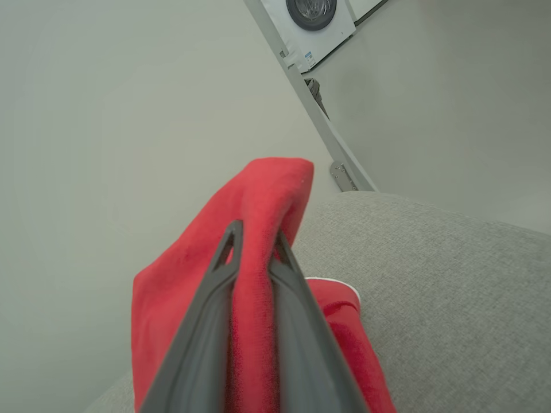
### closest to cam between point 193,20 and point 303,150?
Point 193,20.

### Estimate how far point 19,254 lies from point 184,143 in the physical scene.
Approx. 347 millimeters.

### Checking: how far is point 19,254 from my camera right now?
Approx. 434 millimeters.

